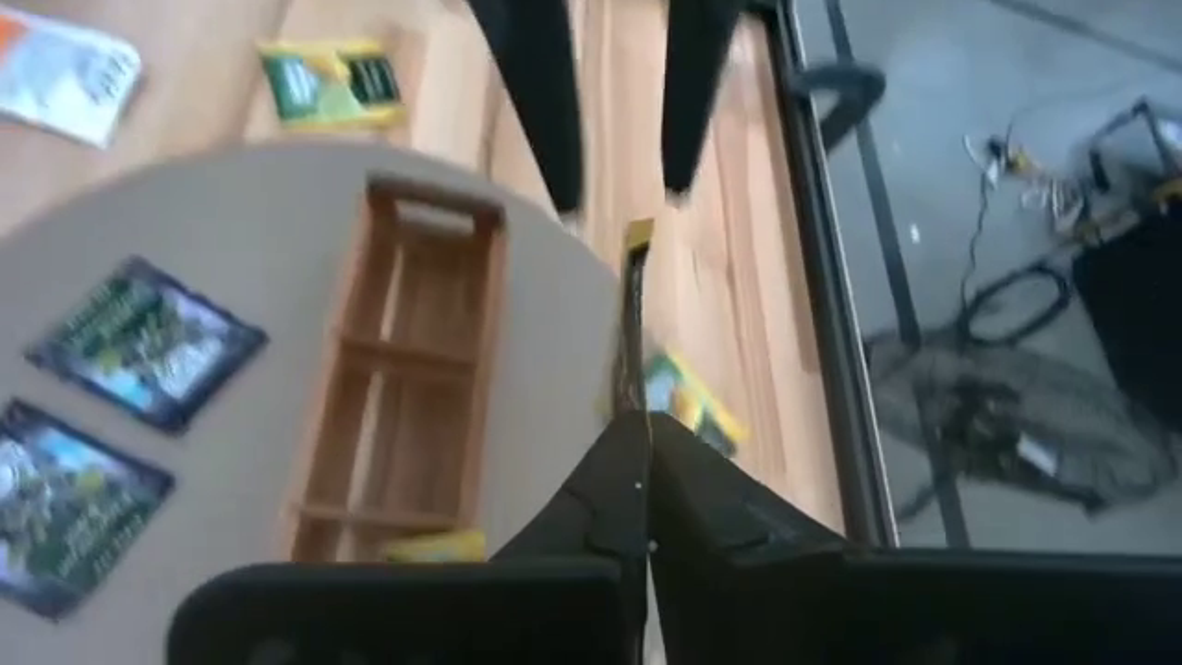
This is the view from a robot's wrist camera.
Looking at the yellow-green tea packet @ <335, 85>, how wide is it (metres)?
0.075 m, roughly.
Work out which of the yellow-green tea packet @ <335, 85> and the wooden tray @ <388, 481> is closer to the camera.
That would be the wooden tray.
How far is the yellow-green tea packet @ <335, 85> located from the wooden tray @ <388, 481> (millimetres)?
Around 252 mm, point to point.
